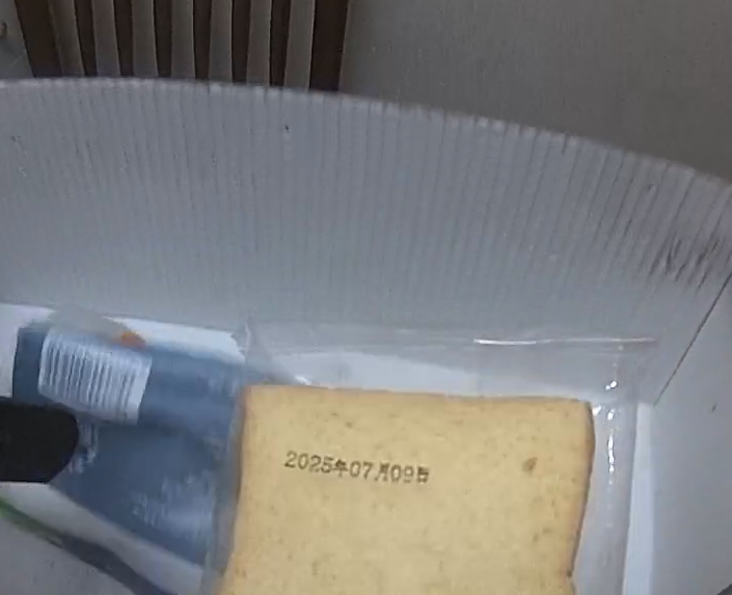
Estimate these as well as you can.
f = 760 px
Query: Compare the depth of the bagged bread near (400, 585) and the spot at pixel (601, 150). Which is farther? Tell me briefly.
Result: It's the spot at pixel (601, 150).
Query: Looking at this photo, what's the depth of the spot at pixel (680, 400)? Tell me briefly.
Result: It's roughly 25.0 cm from the lens.
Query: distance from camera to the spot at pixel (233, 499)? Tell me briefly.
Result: Approximately 14.2 cm.
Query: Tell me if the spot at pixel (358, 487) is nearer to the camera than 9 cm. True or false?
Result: False
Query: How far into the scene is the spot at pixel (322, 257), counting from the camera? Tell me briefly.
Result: 25.4 cm, roughly.
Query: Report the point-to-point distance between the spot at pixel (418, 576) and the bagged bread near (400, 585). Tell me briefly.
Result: My estimate is 0.4 cm.
